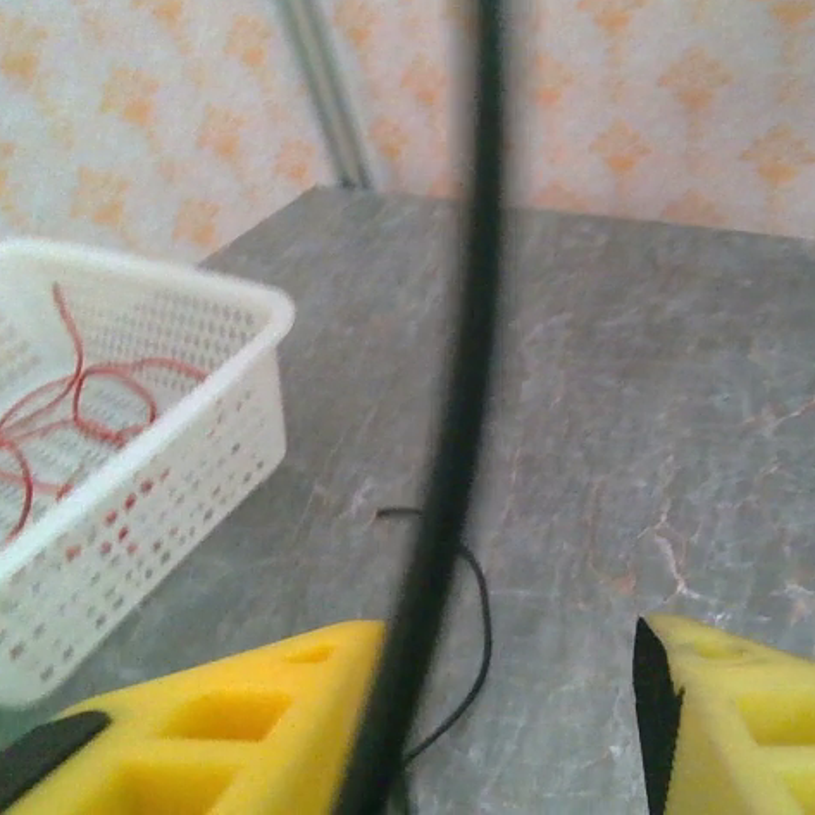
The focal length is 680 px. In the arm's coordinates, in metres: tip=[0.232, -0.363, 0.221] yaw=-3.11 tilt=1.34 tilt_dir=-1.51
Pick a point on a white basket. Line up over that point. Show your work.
White basket: pixel (37, 598)
Going straight down, the gripper lands: below the picture
Error right in the picture ≈ -0.227 m
Error up in the picture ≈ 0.123 m
Picture right, in the arm's axes = (cos(yaw), sin(yaw)) = (cos(-3.11), sin(-3.11)) = (-1.000, -0.032)
Picture up, in the arm's axes = (-sin(yaw), cos(yaw)) = (0.032, -1.000)
Move = error right × picture right + error up × picture up = -0.227 × (-1.000, -0.032) + 0.123 × (0.032, -1.000) = (0.231, -0.116) m
New position = tip + move = (0.232, -0.363) + (0.231, -0.116) = (0.463, -0.479) m
Distance to move = √(0.231² + (-0.116)²) = 0.258 m
Lined up before the move (within 0.02 m)? 0.258 ≥ 0.02, so no
